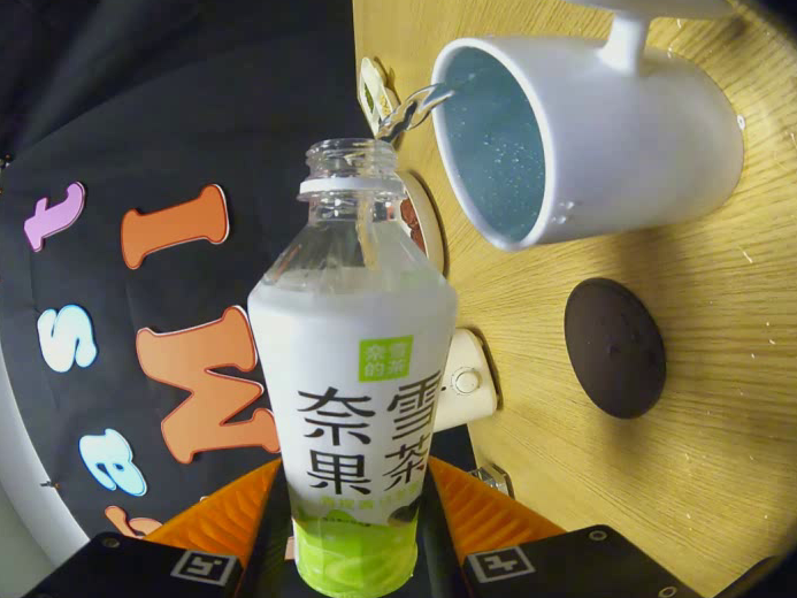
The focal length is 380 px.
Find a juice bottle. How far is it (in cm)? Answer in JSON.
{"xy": [352, 381], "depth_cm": 8.6}
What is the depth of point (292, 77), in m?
0.72
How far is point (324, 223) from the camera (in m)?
0.10
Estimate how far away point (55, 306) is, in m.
0.72
